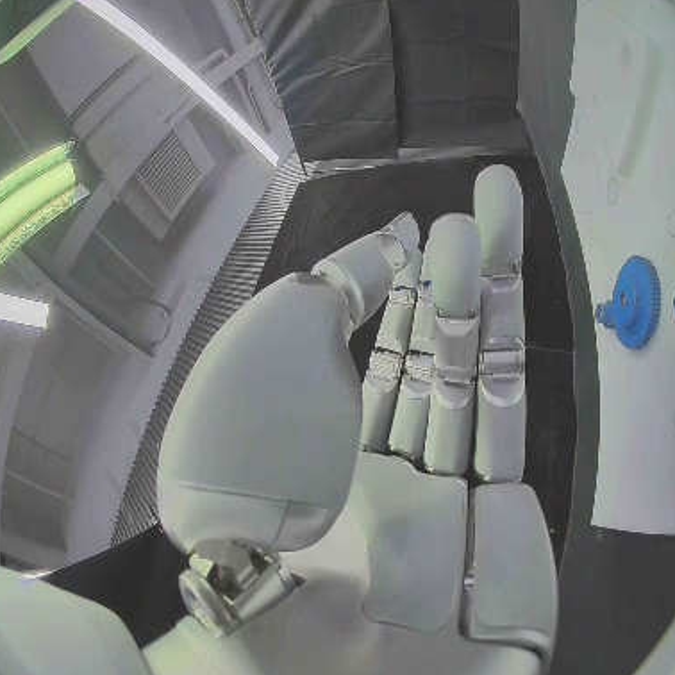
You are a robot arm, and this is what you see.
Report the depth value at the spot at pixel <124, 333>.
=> Close to 131.3 cm.
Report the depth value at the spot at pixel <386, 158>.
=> Close to 124.7 cm.
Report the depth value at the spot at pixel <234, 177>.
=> Close to 184.1 cm.
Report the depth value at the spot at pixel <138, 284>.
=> Close to 140.0 cm.
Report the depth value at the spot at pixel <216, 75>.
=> Close to 176.0 cm.
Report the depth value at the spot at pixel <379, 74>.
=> Close to 90.3 cm.
